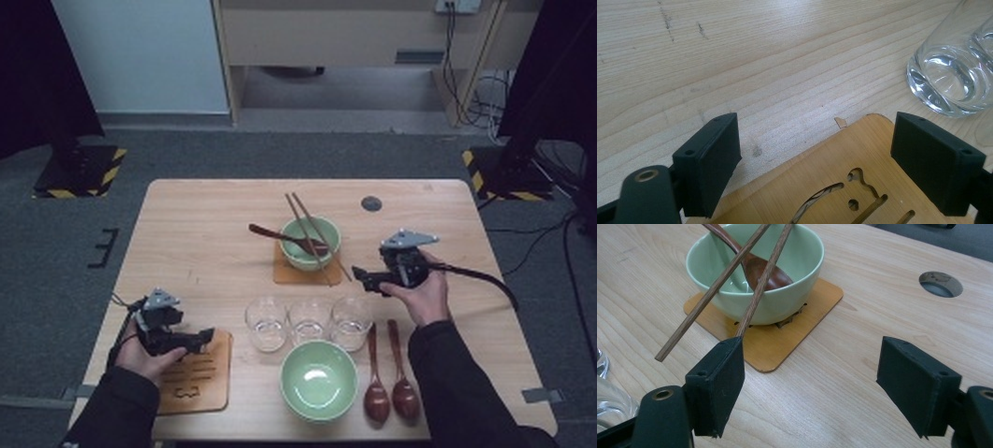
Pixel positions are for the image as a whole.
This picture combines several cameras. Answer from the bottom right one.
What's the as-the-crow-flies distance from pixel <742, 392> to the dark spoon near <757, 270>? 0.122 m.
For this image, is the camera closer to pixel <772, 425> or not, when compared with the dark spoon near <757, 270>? Yes.
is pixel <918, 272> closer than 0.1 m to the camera No.
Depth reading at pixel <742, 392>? 0.174 m.
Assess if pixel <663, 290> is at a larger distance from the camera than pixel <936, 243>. No.
